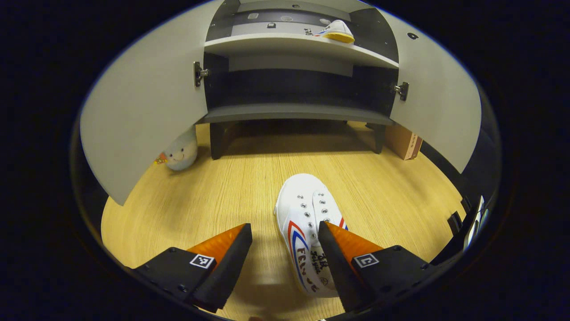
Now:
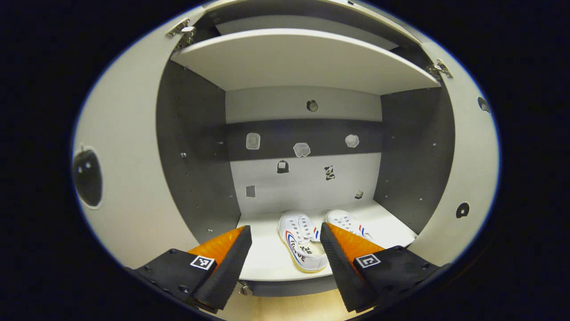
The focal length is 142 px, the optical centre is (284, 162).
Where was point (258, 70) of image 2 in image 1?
out of view
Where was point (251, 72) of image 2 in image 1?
out of view
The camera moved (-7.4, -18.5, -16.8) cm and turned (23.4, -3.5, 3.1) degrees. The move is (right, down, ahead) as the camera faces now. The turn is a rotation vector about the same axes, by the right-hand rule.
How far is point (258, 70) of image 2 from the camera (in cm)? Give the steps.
Same point in image 1: out of view, so can't triangulate
Depth ≈ 23.2 cm
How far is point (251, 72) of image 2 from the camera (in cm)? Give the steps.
Same point in image 1: out of view, so can't triangulate
Depth ≈ 23.6 cm
